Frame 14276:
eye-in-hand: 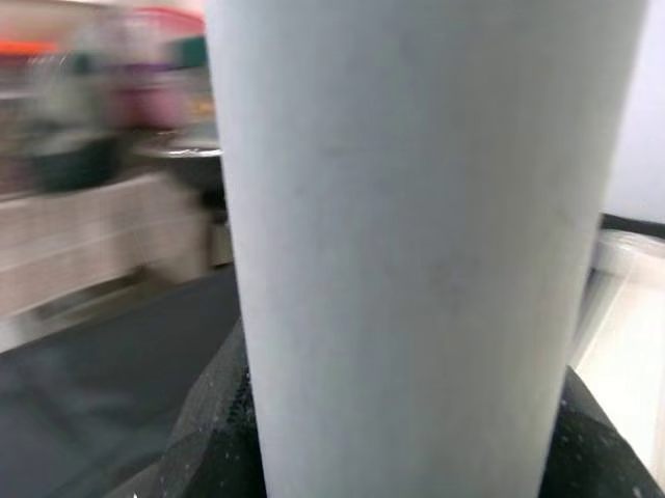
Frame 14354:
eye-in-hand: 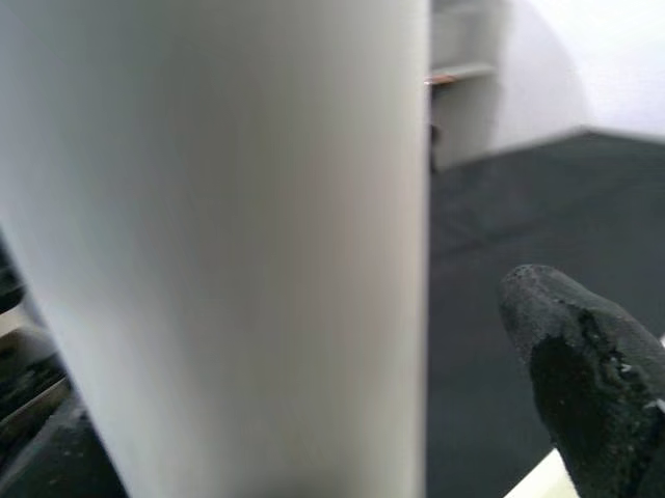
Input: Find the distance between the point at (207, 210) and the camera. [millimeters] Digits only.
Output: 36
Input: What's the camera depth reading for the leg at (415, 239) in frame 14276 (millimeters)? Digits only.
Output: 46
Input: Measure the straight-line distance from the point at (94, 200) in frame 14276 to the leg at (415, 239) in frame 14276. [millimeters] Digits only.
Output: 1001
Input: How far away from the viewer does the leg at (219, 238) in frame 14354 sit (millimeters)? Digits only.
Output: 37
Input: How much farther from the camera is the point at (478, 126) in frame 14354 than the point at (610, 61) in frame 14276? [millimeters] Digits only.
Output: 796
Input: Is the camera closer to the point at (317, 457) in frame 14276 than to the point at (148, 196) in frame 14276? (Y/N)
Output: Y.
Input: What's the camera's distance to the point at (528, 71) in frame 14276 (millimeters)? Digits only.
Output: 43
